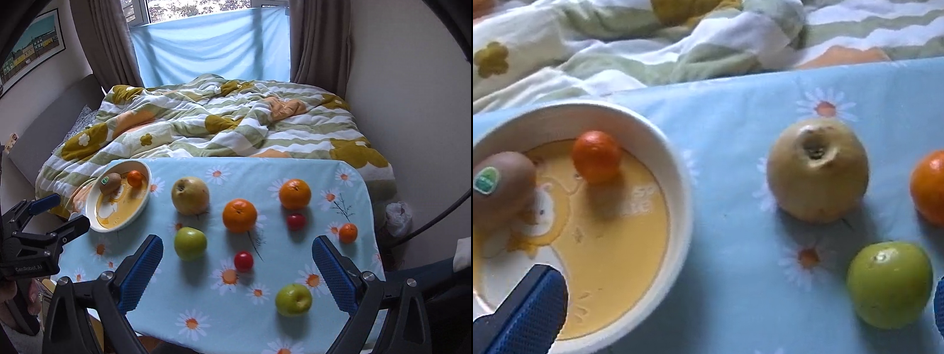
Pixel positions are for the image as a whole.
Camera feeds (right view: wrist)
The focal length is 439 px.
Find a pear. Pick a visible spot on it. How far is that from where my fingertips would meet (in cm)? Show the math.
Where the fingertips would meet: pixel (752, 258), depth ≈ 13.1 cm
Pear: pixel (817, 171), depth ≈ 27.1 cm
Ahead = object depth − fingertip depth = 27.1 − 13.1 = 14.0 cm
Right of the fingertips ≈ 4.0 cm
Down from the fingertips ≈ -1.8 cm
Total distance = √(ahead² + right² + down²) = √(14.0² + 4.0² + (-1.8)²) = 14.7 cm
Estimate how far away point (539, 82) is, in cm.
63.2
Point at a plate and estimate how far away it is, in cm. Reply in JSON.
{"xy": [678, 208], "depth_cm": 28.1}
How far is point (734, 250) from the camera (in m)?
0.292
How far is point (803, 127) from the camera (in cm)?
28.7
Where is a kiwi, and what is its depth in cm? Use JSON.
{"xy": [498, 184], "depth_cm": 26.6}
